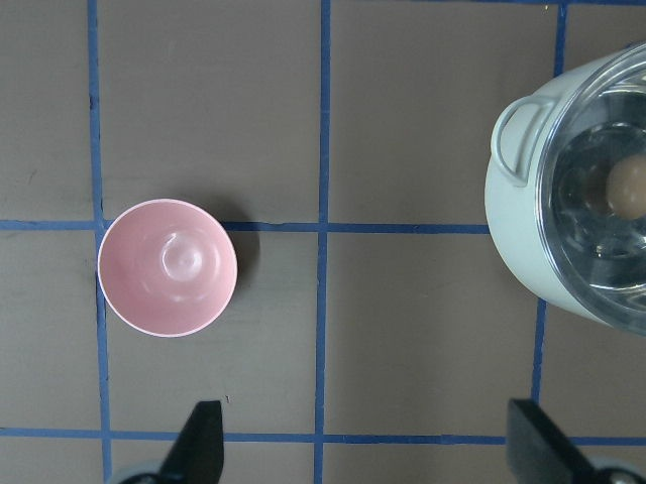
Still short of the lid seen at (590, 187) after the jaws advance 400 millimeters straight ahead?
No
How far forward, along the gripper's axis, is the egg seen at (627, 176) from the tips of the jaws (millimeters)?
278 millimeters
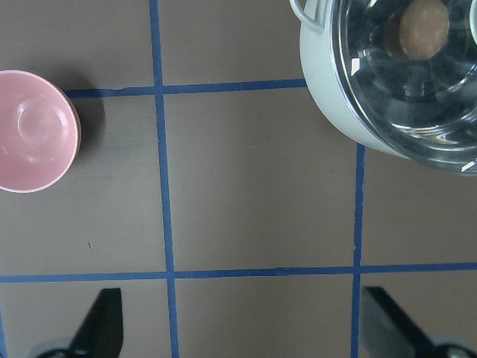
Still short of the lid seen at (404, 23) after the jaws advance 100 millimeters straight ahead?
Yes
